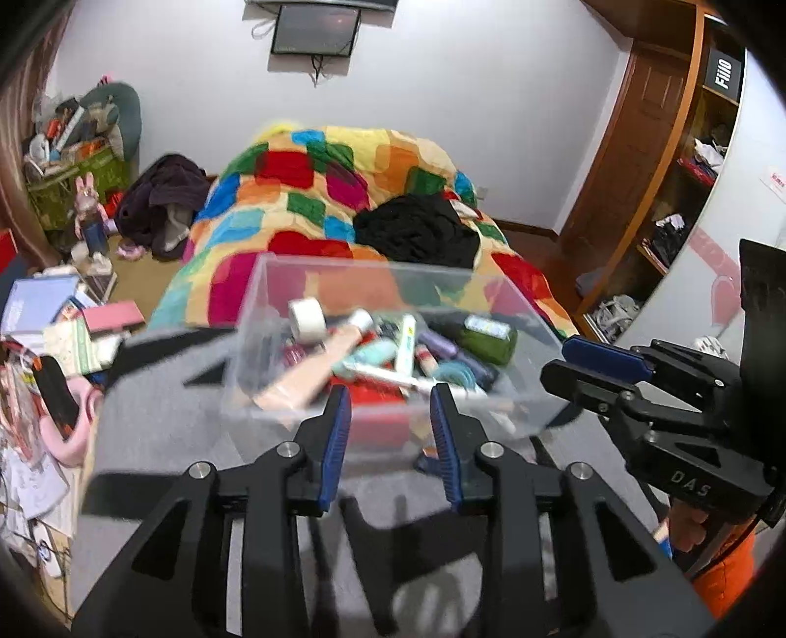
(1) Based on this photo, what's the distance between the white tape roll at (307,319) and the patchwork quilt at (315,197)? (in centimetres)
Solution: 54.0
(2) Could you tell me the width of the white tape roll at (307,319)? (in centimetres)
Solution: 3.2
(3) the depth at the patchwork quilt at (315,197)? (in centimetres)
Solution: 68.8
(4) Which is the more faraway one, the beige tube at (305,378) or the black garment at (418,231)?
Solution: black garment
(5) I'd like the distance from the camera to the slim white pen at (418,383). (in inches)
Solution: 8.7
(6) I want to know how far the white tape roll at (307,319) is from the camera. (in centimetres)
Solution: 25.4
